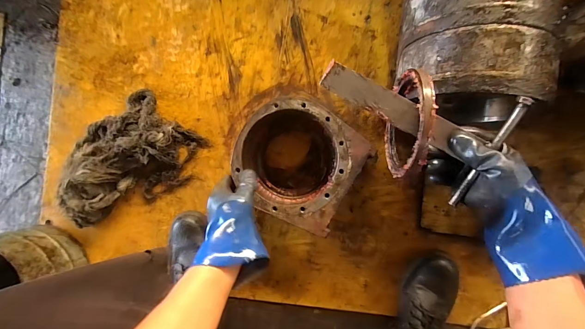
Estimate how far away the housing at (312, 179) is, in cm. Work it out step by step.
Edge pixels: (241, 130), (349, 188)
Physical span ≈ 24.6 cm
Span in the image = √((349 - 241)² + (188 - 130)²) = 123 px
Focal length ≈ 300 px
Depth = focal length · physical span / span in the image = 300 · 24.6 / 123 = 60.0 cm
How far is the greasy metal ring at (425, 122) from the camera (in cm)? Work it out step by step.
Edge pixels: (421, 70), (398, 178)
Physical span ≈ 15.9 cm
Span in the image = √((421 - 398)² + (178 - 70)²) = 110 px
Depth = focal length · physical span / span in the image = 300 · 15.9 / 110 = 43.4 cm
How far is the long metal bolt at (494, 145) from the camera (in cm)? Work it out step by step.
Edge pixels: (527, 97), (449, 205)
Physical span ≈ 16.5 cm
Span in the image = √((527 - 449)² + (205 - 97)²) = 133 px
Depth = focal length · physical span / span in the image = 300 · 16.5 / 133 = 37.2 cm
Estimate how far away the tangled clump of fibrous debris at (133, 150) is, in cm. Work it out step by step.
Edge pixels: (71, 220), (191, 130)
Physical span ≈ 31.7 cm
Span in the image = √((191 - 71)² + (220 - 130)²) = 150 px
Depth = focal length · physical span / span in the image = 300 · 31.7 / 150 = 63.4 cm
